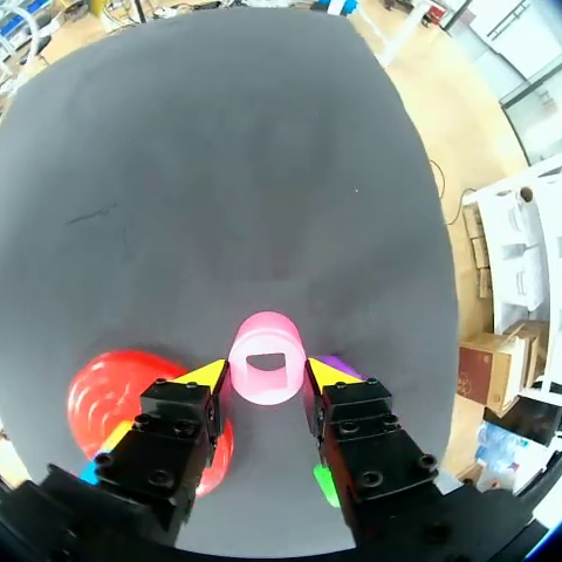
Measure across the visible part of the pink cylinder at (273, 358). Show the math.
Physical size ~ 3.6 cm
Edges: (228, 358), (305, 358)
Size in the image = 305 - 228 = 77 px
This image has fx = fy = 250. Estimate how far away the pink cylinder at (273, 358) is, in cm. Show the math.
Distance from the camera = focal length * physical size / size in the image = 250 * 3.6 / 77 = 11.7 cm
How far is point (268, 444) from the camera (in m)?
0.196
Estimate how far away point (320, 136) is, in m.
0.211
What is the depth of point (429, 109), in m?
1.086
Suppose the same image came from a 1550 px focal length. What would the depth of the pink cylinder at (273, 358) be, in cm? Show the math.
Distance from the camera = focal length * physical size / size in the image = 1550 * 3.6 / 77 = 72.5 cm
